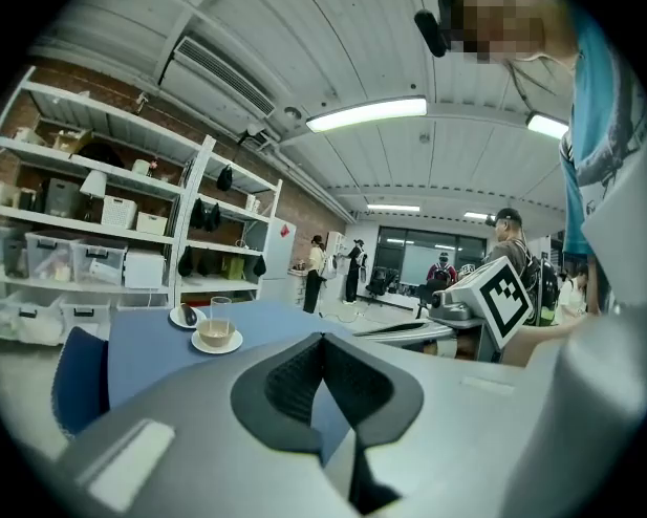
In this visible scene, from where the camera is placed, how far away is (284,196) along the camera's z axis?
108.32 inches

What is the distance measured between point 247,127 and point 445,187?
325.3 centimetres

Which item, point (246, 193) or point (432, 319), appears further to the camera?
point (246, 193)

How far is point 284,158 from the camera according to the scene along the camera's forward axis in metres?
2.060

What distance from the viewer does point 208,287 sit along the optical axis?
1293mm

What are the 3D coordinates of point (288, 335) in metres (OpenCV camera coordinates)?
(-0.128, 0.283, 0.548)

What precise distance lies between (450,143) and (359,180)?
73.78 inches

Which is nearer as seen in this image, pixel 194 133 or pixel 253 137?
pixel 194 133

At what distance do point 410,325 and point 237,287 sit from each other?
1.755 m

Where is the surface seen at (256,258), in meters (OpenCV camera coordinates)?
(-0.832, -0.006, 1.875)

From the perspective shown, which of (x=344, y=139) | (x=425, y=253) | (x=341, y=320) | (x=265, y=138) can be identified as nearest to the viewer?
(x=265, y=138)

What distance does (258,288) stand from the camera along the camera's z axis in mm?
1830

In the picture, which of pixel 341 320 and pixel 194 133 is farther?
pixel 341 320

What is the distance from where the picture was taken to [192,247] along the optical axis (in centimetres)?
157.5

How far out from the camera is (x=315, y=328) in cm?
64.9

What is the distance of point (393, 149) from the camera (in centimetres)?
189.1

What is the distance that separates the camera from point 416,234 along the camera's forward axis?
4.342 meters

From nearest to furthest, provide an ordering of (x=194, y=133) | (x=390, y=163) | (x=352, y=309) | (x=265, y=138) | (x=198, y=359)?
(x=198, y=359) → (x=194, y=133) → (x=265, y=138) → (x=390, y=163) → (x=352, y=309)

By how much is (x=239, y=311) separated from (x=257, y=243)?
1.425 m

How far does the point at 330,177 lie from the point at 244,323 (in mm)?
3319

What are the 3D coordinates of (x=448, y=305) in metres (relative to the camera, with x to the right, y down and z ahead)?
(0.141, 0.053, 0.149)

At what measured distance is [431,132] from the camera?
1379 mm

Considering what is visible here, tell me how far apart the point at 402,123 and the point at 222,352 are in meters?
2.423
